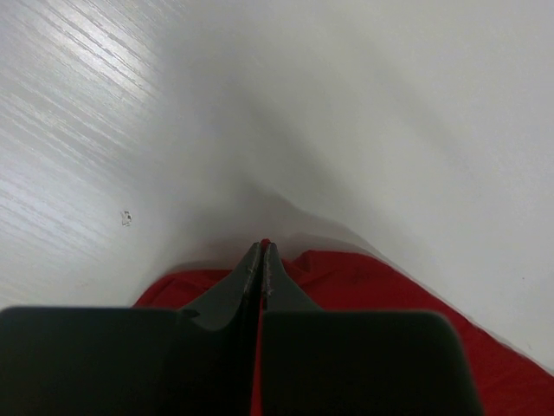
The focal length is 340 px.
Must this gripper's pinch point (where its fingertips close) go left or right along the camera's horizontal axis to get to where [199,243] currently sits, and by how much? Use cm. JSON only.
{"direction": "left", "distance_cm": 3.2}

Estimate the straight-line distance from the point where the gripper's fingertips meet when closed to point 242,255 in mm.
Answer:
30

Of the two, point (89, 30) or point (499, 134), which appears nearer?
point (89, 30)

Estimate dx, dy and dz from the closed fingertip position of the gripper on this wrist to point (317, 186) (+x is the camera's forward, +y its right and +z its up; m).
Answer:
(0.023, 0.026, 0.029)

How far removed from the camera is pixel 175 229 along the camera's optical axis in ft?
0.53

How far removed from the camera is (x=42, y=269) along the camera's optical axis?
154 millimetres

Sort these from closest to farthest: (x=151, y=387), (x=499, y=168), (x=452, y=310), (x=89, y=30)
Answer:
(x=151, y=387) → (x=89, y=30) → (x=499, y=168) → (x=452, y=310)

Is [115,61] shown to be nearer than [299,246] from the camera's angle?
Yes

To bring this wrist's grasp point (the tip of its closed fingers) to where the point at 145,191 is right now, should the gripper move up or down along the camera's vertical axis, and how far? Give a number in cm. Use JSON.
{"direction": "up", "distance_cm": 2.6}

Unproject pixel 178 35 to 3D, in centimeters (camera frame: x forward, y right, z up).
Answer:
(13.4, -3.9, 6.9)

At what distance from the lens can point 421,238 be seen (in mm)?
202

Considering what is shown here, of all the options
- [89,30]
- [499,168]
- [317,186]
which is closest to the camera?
[89,30]

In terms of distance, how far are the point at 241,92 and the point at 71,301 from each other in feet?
0.42

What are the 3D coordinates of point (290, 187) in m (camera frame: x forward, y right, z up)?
(0.169, 0.007, 0.012)

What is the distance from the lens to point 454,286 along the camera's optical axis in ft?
0.73

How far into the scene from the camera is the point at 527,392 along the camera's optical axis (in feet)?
0.93

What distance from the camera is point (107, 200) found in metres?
0.15

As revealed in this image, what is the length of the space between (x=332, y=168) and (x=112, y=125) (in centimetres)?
10.2

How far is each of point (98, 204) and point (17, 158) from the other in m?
0.03

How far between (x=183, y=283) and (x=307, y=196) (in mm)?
77

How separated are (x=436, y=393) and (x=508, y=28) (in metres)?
0.20

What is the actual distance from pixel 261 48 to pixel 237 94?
2.1 cm

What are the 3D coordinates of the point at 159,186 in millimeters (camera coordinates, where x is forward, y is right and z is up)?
(153, -53, 11)

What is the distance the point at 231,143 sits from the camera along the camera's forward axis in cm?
15.4

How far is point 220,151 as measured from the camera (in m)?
0.15

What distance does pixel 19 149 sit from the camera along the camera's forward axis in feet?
0.44

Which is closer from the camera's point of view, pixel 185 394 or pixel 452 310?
pixel 185 394
